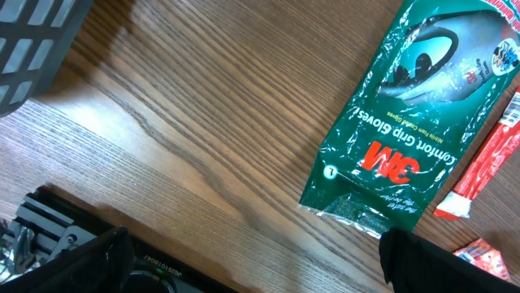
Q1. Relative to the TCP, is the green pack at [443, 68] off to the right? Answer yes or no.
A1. Yes

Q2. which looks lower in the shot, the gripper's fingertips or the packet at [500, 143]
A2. The gripper's fingertips

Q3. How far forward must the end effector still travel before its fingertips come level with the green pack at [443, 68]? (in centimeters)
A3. 17.2 cm

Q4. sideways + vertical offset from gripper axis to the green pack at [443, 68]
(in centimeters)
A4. 16.5 cm right; 3.2 cm up

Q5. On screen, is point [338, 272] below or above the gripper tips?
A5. Below

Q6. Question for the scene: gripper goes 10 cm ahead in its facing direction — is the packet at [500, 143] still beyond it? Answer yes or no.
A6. Yes

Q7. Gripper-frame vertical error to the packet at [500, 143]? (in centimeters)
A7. 4.2 cm down

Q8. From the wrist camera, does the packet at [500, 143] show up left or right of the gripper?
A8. Right

